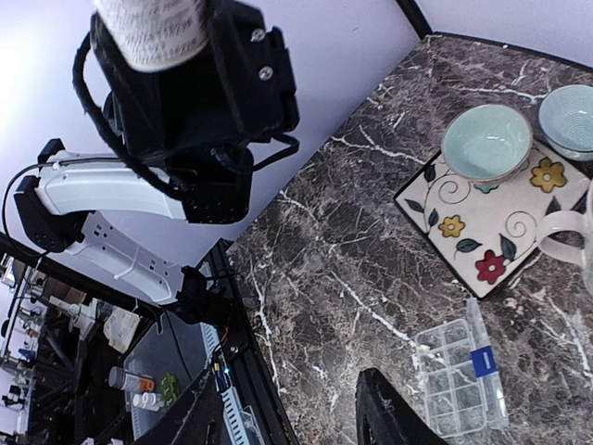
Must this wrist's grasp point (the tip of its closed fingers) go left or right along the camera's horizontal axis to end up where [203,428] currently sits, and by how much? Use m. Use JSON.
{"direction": "left", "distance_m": 0.024}

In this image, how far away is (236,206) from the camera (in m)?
0.287

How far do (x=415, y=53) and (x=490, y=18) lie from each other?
7.72 inches

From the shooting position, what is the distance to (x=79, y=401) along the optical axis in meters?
2.454

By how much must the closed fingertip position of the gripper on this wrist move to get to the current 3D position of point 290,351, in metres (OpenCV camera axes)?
(0.004, 0.148, 0.373)

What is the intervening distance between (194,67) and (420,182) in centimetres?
39.2

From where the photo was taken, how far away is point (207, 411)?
3.10 inches

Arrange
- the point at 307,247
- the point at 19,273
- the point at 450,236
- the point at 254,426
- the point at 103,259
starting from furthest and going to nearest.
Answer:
the point at 19,273, the point at 307,247, the point at 254,426, the point at 103,259, the point at 450,236

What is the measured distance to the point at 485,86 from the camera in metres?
0.433

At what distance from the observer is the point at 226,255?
715 mm

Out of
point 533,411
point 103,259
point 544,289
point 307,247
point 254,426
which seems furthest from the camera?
point 307,247

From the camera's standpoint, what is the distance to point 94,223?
382mm

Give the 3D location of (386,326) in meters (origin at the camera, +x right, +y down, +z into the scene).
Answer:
(0.128, 0.134, 0.383)

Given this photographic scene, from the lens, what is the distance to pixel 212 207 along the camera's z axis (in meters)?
0.287

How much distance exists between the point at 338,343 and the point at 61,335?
378.3 centimetres

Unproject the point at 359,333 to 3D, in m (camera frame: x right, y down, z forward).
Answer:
(0.098, 0.149, 0.405)

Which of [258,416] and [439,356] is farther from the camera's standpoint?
[258,416]

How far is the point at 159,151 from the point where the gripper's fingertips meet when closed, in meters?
0.121

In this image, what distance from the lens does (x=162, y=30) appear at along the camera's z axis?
7.4cm

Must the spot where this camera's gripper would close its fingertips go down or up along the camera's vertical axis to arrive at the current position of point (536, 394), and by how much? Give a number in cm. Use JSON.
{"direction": "down", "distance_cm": 12.1}

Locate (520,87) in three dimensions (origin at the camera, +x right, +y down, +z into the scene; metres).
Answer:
(0.372, -0.216, 0.381)

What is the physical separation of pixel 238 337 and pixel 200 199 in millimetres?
356

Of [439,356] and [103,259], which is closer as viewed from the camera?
[439,356]

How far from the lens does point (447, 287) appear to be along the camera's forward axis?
35.0cm

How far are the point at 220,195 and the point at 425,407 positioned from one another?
31.8cm

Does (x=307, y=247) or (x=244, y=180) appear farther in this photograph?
(x=307, y=247)

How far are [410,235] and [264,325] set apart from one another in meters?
0.288
